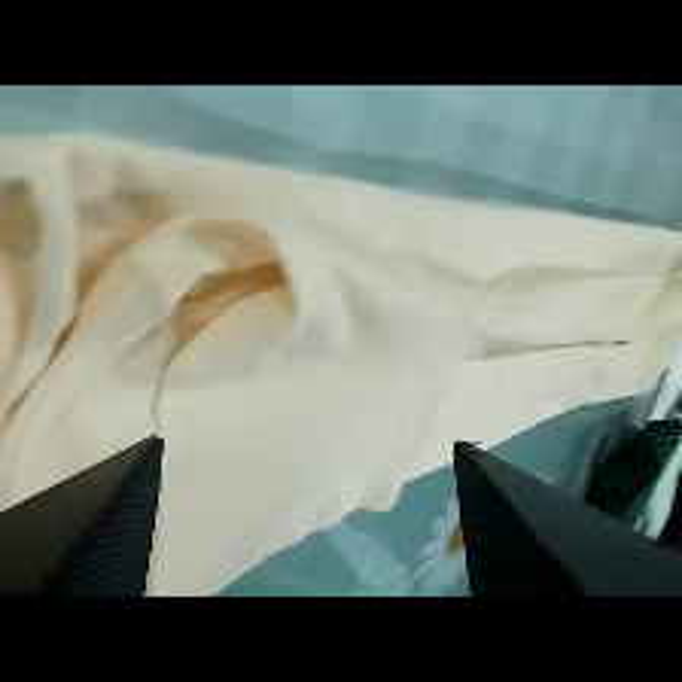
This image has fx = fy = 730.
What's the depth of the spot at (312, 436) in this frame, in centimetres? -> 33.7 cm from the camera.
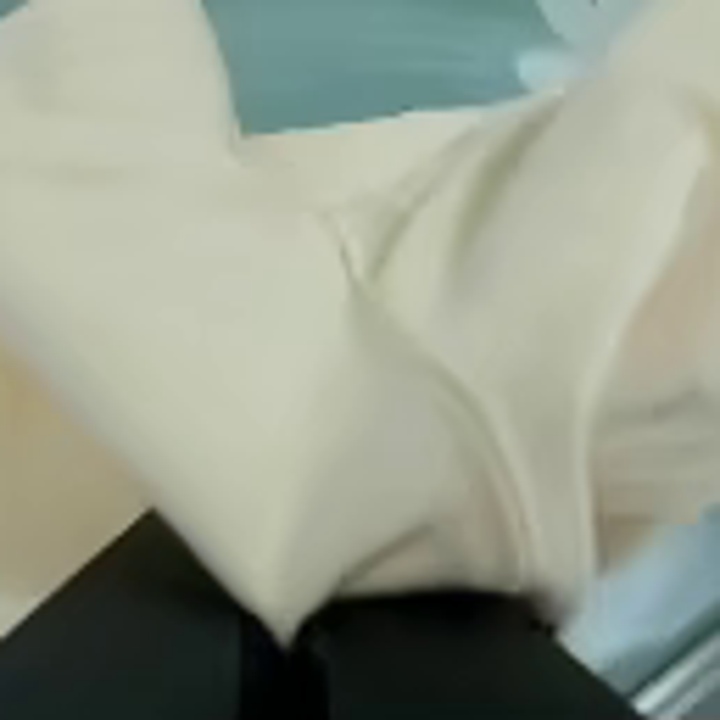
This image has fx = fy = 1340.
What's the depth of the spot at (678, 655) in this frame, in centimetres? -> 47.7 cm from the camera.
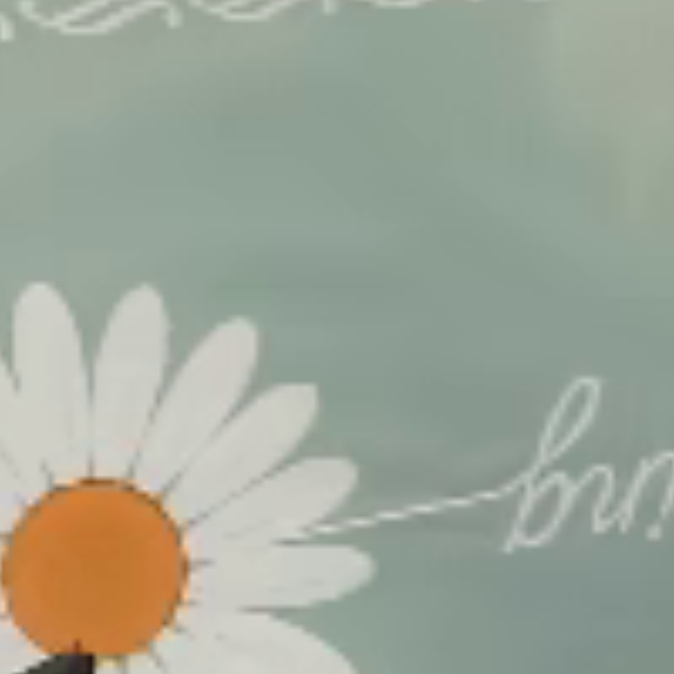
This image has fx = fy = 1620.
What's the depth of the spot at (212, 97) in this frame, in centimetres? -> 34.9 cm from the camera.
